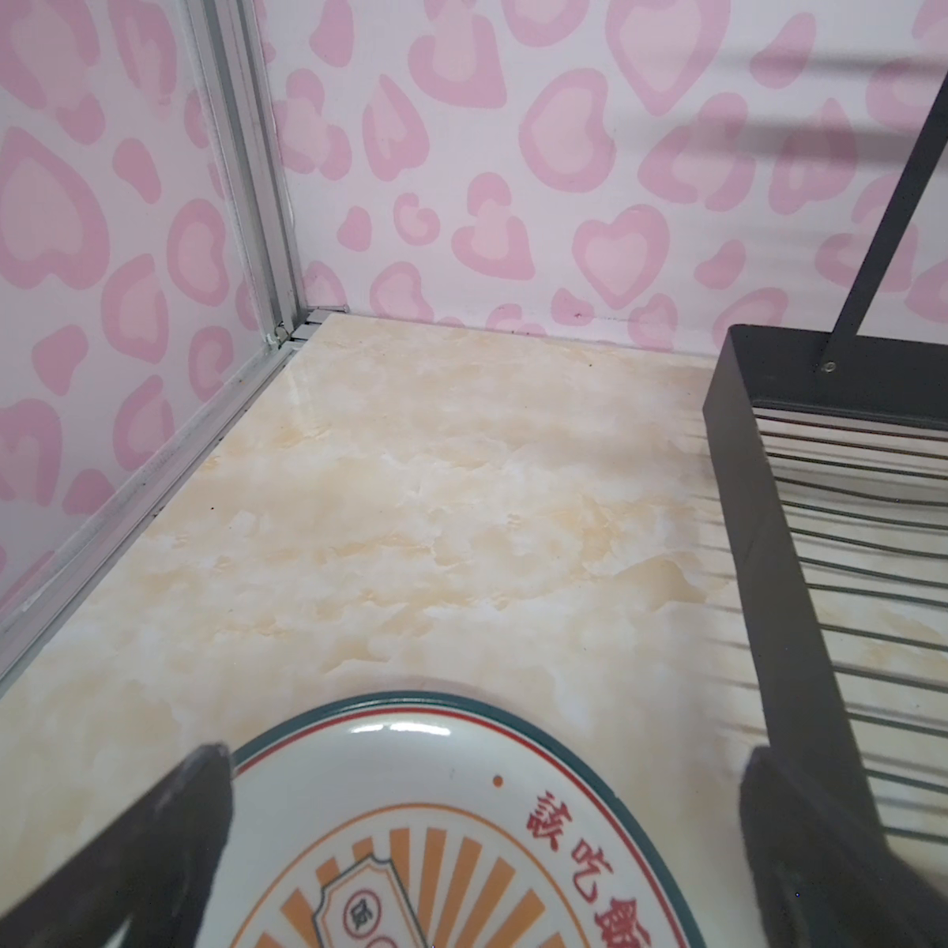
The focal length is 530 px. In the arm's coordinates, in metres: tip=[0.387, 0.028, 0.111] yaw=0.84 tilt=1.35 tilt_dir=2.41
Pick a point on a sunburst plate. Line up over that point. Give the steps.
Sunburst plate: at (438, 821)
Where the gripper would land: (467, 928)
Gap right in the image ≈ -0.011 m
Gap up in the image ≈ 0.027 m
Image right, in the arm's axes = (cos(yaw), sin(yaw)) = (cos(0.84), sin(0.84)) = (0.667, 0.745)
Image up, in the arm's axes = (-sin(yaw), cos(yaw)) = (-0.745, 0.667)
Move = gap right * image right + gap up * image up = -0.011 * (0.667, 0.745) + 0.027 * (-0.745, 0.667) = (-0.027, 0.010) m
New position = tip + move = (0.387, 0.028) + (-0.027, 0.010) = (0.360, 0.038) m
Distance to move = sqrt((-0.027)^2 + 0.010^2) = 0.029 m
Lined up to begin with (within 0.02 m)? 0.029 >= 0.02, so no
